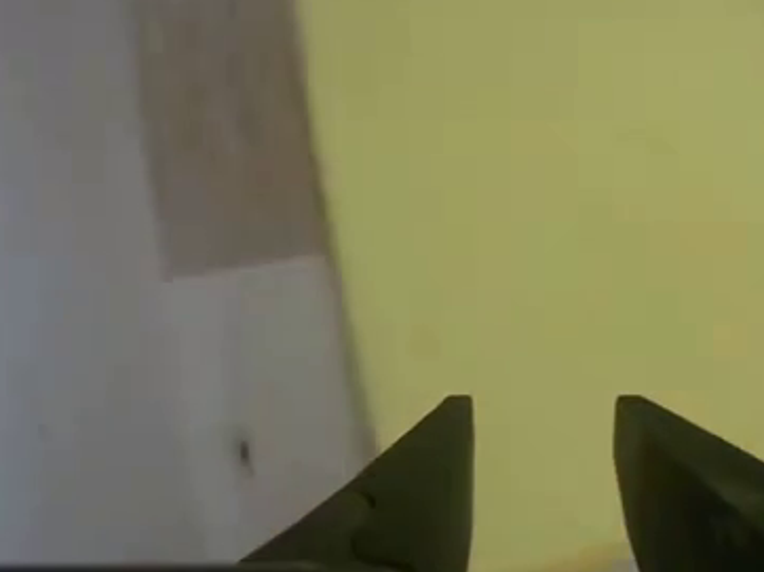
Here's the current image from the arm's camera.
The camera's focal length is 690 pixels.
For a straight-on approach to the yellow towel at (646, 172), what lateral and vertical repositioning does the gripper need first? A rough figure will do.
Right: 4 centimetres; up: 2 centimetres
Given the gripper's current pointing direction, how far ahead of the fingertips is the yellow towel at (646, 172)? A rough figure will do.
13 centimetres
